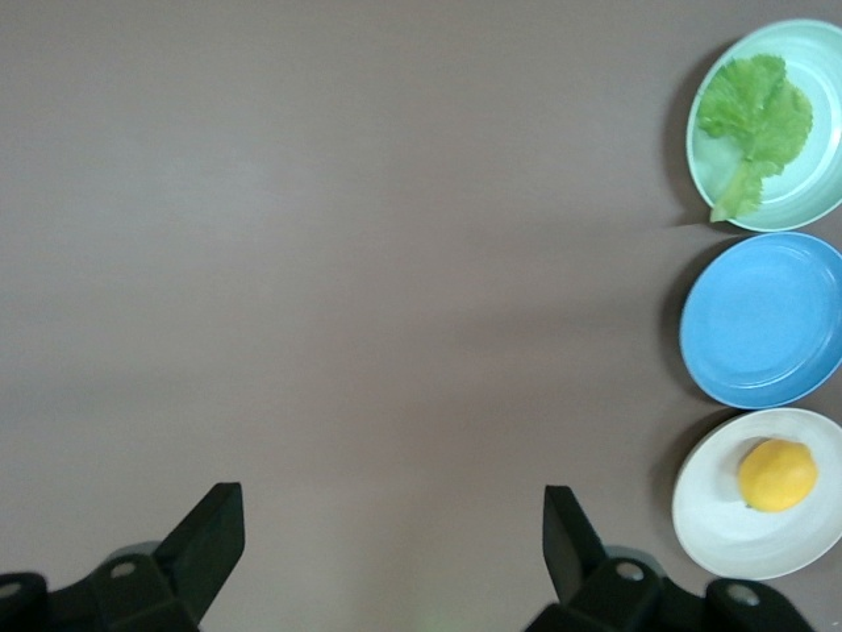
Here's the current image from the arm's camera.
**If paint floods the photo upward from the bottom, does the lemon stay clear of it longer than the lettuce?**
no

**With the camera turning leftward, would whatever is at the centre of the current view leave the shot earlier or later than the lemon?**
later

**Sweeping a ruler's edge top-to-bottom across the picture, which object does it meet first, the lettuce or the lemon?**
the lettuce

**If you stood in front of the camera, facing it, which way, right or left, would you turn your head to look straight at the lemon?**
left

